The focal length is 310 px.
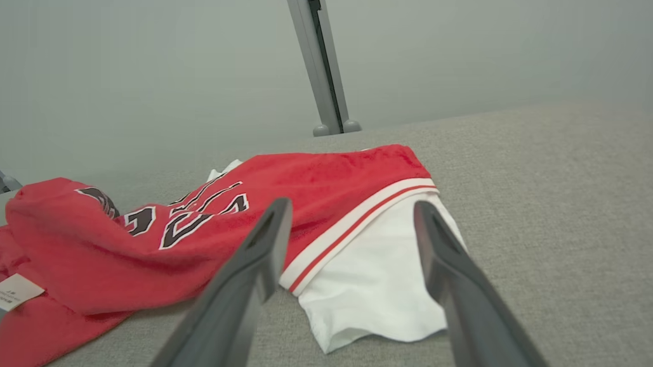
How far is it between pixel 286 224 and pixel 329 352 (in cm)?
11.7

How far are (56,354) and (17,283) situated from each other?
2.35 inches

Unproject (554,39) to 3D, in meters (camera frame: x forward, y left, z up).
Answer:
(0.525, -0.418, 0.266)

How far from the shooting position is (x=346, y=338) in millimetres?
182

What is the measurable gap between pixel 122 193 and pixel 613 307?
1.656 feet

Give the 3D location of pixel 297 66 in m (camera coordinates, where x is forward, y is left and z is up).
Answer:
(0.638, 0.058, 0.237)

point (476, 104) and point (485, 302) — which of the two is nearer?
point (485, 302)

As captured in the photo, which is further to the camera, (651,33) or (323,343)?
(651,33)

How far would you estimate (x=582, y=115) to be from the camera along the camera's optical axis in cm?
31.9

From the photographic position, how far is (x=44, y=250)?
0.756ft

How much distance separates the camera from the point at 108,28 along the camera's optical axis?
25.79 inches

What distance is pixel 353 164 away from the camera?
27.7 centimetres

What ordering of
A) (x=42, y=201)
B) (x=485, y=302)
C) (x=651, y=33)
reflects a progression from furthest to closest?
(x=651, y=33) → (x=42, y=201) → (x=485, y=302)

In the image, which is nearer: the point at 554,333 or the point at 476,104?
the point at 554,333

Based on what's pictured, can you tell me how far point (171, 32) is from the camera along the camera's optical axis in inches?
25.15

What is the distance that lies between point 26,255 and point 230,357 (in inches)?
10.53

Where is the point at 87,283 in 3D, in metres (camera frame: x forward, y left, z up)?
(0.223, 0.165, -0.069)

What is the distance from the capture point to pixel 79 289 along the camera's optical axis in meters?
0.223

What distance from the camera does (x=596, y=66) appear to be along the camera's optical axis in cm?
53.6

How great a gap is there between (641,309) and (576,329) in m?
0.042

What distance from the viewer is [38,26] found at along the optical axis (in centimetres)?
67.4

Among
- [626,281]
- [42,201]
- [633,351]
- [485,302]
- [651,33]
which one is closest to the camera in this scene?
[485,302]

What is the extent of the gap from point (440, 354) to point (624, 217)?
0.568ft
